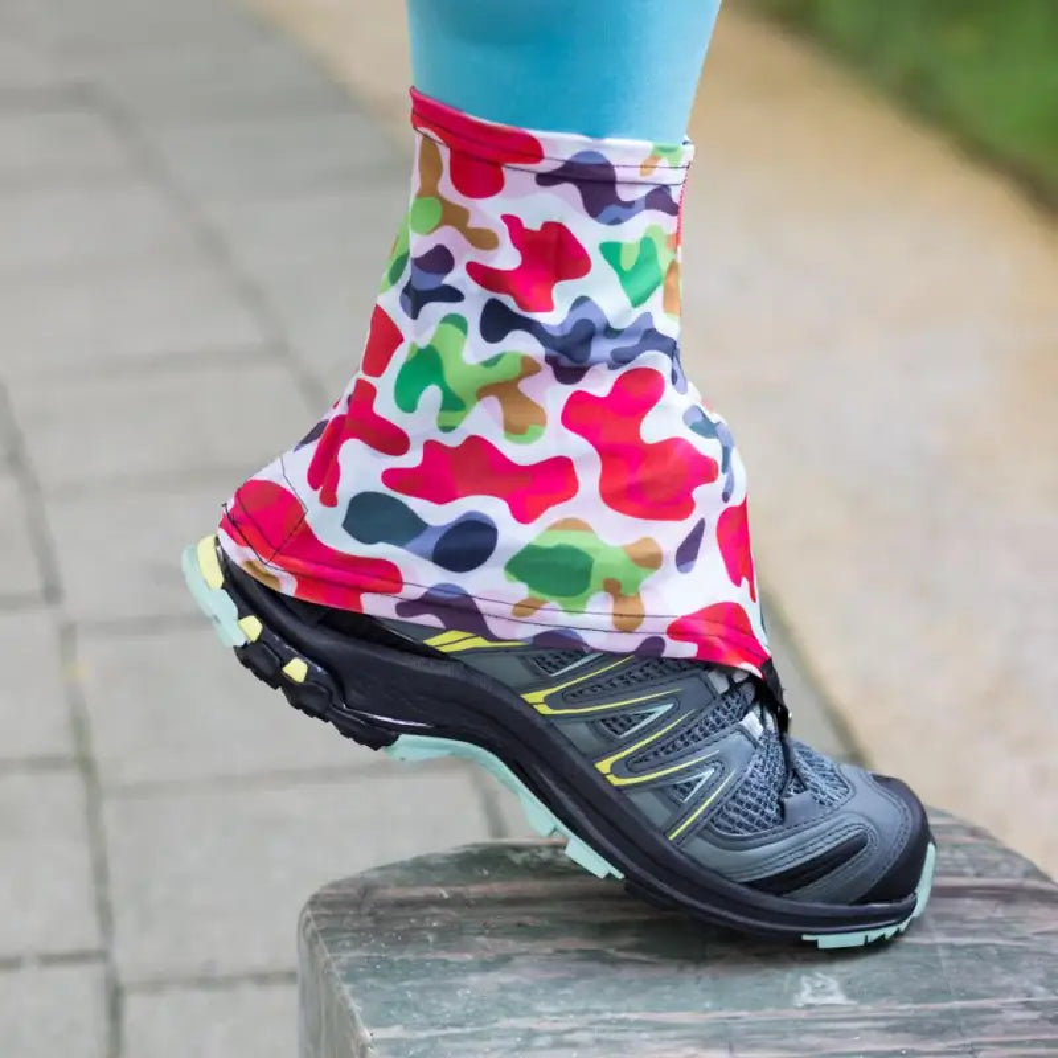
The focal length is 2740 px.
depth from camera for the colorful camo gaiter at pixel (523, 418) The colorful camo gaiter at pixel (523, 418) sits about 0.91 m away.
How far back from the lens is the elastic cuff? I'd say 0.88 m.
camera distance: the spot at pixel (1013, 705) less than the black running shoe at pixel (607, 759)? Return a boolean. false
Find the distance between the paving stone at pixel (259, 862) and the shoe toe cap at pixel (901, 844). About 0.50 m, straight-line.
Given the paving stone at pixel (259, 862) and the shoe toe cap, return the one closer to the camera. The shoe toe cap is closer.
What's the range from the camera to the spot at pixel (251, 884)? That's 1.37 m.
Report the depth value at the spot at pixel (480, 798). Its depth is about 1.44 m.
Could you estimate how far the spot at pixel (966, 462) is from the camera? Somewhere near 1.88 m.
